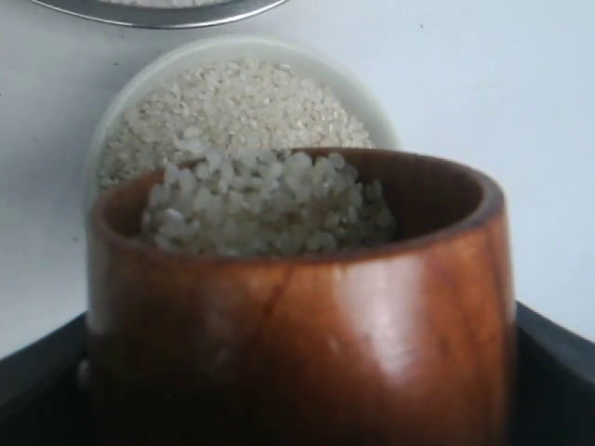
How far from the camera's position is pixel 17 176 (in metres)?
0.209

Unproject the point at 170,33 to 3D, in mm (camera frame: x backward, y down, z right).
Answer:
(-223, -82, -61)

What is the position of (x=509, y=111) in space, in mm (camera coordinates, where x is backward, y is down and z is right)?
(-268, -54, 123)

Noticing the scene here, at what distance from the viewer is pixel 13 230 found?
0.681 ft

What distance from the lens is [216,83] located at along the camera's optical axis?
18.1 centimetres

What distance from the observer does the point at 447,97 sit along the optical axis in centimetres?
25.9

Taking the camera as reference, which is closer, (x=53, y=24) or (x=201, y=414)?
(x=201, y=414)

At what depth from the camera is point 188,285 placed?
0.202 ft

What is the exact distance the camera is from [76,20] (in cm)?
21.5

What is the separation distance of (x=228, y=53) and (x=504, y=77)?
172 millimetres

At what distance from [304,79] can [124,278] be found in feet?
0.465

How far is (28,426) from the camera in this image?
0.068 metres

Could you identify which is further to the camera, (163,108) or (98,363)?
(163,108)

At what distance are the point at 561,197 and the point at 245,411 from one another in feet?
0.895

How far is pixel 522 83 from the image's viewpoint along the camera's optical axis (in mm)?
271

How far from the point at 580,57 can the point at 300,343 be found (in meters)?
0.300

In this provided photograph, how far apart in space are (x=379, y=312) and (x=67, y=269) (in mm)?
191

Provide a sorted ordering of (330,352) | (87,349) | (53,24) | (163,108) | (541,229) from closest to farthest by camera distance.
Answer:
(330,352), (87,349), (163,108), (53,24), (541,229)

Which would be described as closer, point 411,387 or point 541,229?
point 411,387

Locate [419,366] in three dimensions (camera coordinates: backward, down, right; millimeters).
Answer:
(-65, 23, 17)

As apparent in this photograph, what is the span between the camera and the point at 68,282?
0.697ft

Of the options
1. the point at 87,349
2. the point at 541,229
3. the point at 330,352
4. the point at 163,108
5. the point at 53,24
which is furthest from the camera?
the point at 541,229
